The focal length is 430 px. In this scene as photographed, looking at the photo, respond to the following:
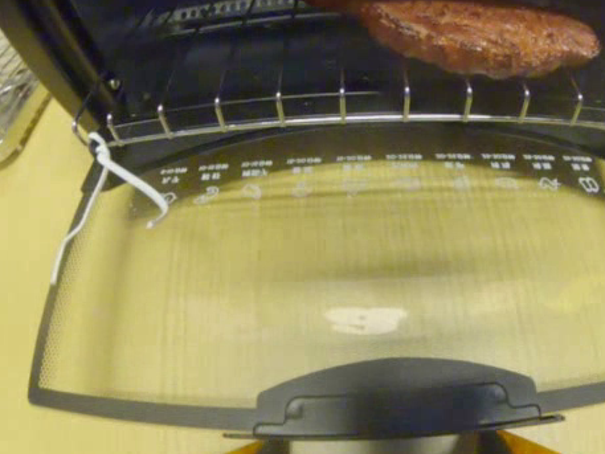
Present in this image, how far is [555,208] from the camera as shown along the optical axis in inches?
7.22

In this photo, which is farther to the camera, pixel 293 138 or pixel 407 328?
pixel 293 138

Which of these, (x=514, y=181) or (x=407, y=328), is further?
(x=514, y=181)

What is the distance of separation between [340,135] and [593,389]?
19.0 cm

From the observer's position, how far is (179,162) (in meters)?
0.231

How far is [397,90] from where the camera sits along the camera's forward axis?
18.2 centimetres

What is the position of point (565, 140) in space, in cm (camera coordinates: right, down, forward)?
(13.1, -5.3, 18.1)

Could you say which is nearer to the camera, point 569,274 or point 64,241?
point 569,274

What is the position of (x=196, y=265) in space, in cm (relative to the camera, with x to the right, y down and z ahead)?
(-5.1, 2.0, 19.7)

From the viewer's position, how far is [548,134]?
0.182 m

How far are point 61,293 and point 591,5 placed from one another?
301 millimetres

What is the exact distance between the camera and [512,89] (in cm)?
16.6

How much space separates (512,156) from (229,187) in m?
0.150

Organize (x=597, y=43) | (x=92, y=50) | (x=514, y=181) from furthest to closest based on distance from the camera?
(x=514, y=181), (x=92, y=50), (x=597, y=43)

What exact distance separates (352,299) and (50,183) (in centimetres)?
21.9

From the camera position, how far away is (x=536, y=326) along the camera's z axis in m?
0.156

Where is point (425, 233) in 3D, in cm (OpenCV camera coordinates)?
(5.6, 0.3, 18.7)

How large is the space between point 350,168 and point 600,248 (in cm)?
13.5

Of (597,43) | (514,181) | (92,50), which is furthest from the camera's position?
(514,181)

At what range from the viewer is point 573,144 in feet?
0.595

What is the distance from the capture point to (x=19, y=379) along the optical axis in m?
0.184

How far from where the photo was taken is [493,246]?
178mm

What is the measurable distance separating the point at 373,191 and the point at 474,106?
0.220 ft
